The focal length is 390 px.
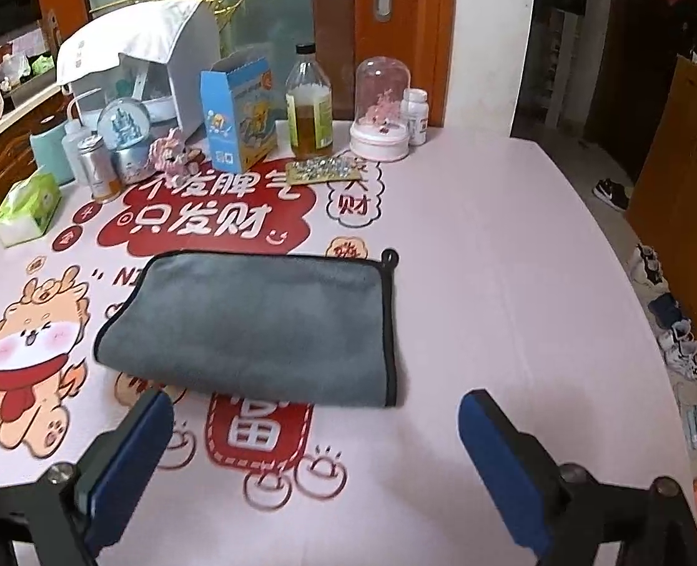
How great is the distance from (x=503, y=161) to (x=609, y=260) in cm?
28.4

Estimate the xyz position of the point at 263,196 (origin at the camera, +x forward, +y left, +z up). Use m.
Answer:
(0.553, 0.126, 0.130)

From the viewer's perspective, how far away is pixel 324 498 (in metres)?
0.27

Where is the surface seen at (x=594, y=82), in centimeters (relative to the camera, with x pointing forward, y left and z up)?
(239.9, -211.8, 166.6)

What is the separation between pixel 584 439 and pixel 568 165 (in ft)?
8.38

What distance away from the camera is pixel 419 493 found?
275 mm

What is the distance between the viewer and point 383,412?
326 millimetres

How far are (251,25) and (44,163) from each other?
0.51m

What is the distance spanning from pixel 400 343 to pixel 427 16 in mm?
613

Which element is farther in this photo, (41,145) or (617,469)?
(41,145)

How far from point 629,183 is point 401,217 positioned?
271.8 centimetres

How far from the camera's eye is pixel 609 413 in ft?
1.04

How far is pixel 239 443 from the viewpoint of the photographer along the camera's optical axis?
0.30m

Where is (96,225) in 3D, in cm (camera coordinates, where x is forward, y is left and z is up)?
(50.7, 39.8, 9.3)

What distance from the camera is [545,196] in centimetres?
58.6

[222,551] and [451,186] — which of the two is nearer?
[222,551]

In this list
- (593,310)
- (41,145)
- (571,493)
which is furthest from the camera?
(41,145)

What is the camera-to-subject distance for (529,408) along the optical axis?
12.87 inches

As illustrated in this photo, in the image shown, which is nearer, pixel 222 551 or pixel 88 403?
pixel 222 551

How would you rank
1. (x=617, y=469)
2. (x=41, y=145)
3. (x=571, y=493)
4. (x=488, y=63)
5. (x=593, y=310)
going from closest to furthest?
1. (x=571, y=493)
2. (x=617, y=469)
3. (x=593, y=310)
4. (x=41, y=145)
5. (x=488, y=63)

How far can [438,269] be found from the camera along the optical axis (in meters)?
0.45

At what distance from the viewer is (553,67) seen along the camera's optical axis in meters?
2.43

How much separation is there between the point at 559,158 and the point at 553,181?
214.7 centimetres
